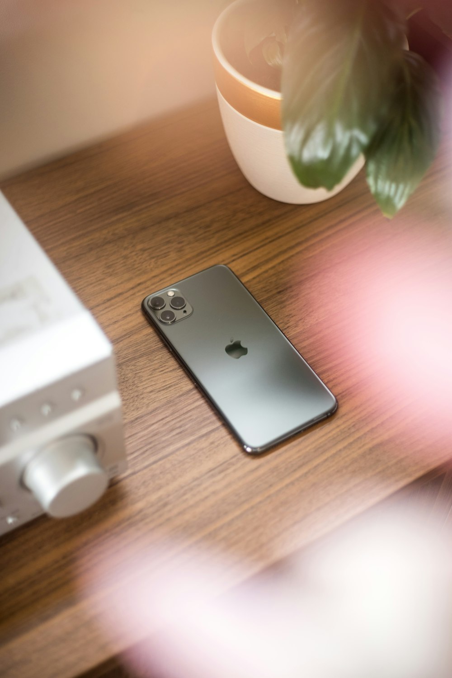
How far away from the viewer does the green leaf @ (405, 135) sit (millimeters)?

About 593 millimeters.

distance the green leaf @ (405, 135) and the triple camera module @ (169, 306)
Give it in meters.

roughly 0.229 meters

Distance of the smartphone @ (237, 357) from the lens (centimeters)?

Roughly 69.6 centimeters.

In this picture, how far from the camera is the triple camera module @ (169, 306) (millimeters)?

Roughly 718 millimeters.

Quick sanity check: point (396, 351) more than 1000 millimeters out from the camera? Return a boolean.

false

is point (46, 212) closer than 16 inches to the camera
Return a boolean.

false

